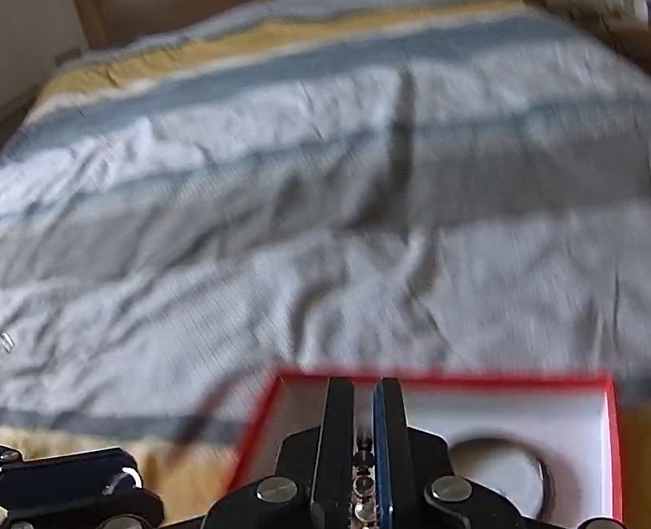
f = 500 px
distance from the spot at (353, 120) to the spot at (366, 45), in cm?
Approximately 50.0 centimetres.
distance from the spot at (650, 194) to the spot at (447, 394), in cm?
Approximately 28.4 centimetres.
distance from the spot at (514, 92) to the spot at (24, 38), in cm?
Approximately 229.2 centimetres.
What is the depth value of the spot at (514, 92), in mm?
About 645 millimetres from the camera.
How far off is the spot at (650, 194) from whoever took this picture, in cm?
The depth is 37.8 centimetres.
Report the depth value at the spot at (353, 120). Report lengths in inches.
The camera is 27.0 inches from the spot at (353, 120).
